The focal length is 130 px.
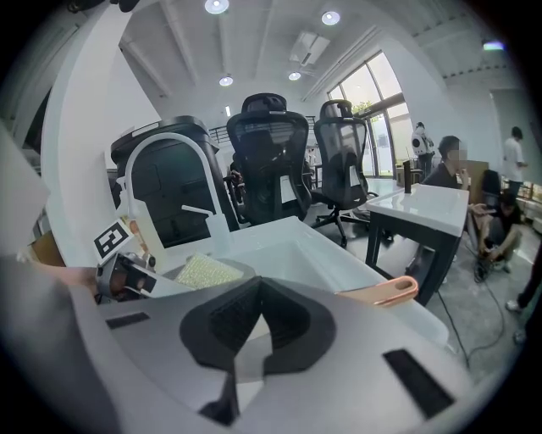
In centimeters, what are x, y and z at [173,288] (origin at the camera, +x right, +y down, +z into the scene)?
(-11.5, 9.1, 12.7)

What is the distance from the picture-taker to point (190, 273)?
0.541ft

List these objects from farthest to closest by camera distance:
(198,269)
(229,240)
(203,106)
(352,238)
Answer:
(203,106)
(352,238)
(229,240)
(198,269)

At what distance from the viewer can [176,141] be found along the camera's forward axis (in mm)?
454

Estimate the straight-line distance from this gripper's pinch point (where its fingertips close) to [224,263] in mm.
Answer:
250

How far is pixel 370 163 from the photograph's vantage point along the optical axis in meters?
3.590

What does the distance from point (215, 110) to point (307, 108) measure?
3.743 metres

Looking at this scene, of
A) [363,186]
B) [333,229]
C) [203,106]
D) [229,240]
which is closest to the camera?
[229,240]

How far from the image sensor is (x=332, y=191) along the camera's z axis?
0.925 m

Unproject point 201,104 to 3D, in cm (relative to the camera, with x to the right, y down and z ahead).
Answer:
(-225.3, -395.9, 340.9)

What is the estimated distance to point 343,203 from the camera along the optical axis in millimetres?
920

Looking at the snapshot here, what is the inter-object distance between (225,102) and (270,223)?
17.689 ft

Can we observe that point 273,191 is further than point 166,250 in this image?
Yes

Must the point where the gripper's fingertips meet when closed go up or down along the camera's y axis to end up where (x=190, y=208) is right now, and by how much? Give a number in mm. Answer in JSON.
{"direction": "up", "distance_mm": 74}

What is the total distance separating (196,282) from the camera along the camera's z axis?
156 mm

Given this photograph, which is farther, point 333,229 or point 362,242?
point 333,229

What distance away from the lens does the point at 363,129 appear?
2.552ft

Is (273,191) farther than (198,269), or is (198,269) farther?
(273,191)

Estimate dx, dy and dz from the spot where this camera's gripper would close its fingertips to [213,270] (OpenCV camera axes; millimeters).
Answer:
(-68, 27, 65)

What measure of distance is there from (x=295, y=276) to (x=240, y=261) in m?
0.154

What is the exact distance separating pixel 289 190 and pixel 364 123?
35.85 inches

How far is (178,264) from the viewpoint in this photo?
1.109ft

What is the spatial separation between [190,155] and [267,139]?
15.78 inches

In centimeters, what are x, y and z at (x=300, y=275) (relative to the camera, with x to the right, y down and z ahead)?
(8.2, 14.2, 28.1)

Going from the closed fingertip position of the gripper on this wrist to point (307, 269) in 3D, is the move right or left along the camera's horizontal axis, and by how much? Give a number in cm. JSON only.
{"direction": "right", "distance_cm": 9.7}

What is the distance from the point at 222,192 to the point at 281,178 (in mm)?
343

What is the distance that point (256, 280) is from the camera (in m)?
0.100
